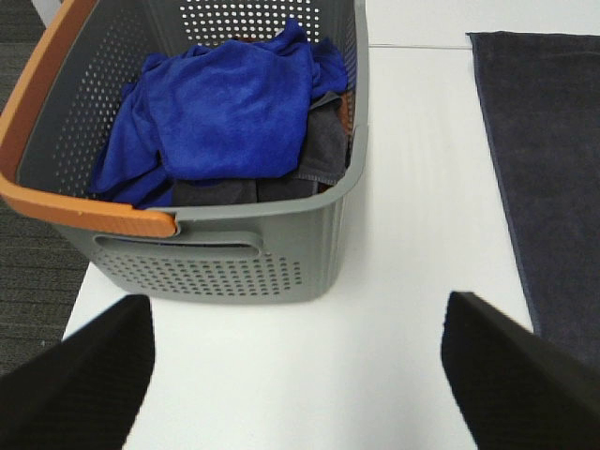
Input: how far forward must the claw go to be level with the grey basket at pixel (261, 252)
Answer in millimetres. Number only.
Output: 194
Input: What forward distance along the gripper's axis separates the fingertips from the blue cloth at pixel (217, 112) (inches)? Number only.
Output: 14.4
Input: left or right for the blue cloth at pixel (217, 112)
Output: left
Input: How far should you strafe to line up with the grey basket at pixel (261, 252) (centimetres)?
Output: 2.4 left
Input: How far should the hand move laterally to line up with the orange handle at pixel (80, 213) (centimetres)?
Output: 13.6 left
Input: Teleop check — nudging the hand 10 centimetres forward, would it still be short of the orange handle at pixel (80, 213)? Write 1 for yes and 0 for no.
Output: 1
